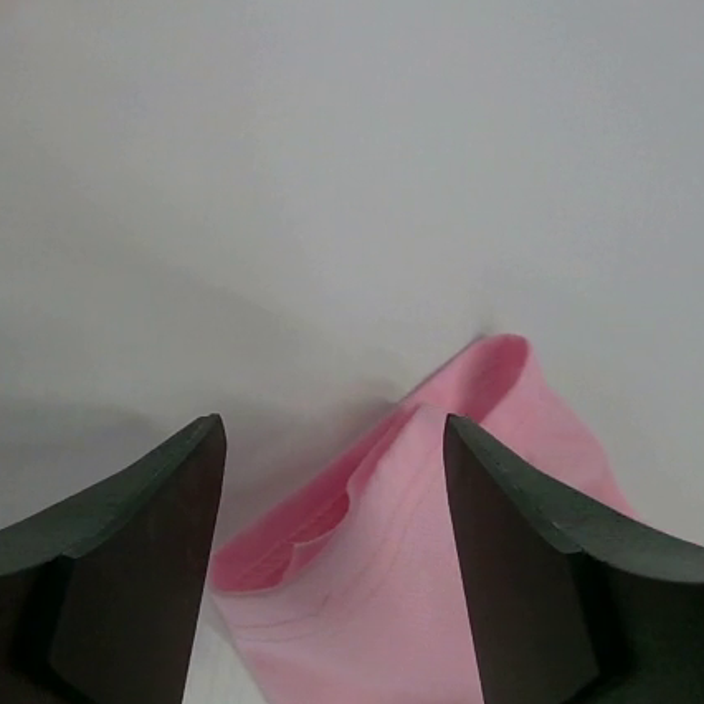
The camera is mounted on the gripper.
Q: What's the fingertip-to-target distance if the target is the pink cloth at pixel (x=341, y=599)? [cm]
A: 6.8 cm
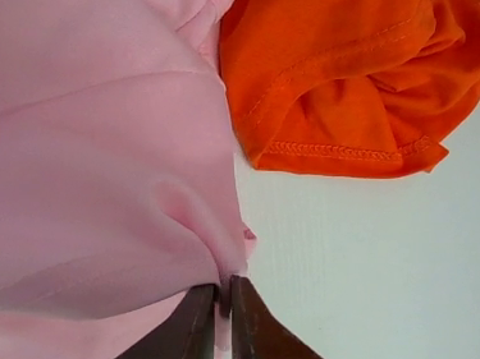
Q: What's the fingertip-to-target distance if the target is the pink cloth at pixel (x=23, y=145)? [cm]
A: 10.8 cm
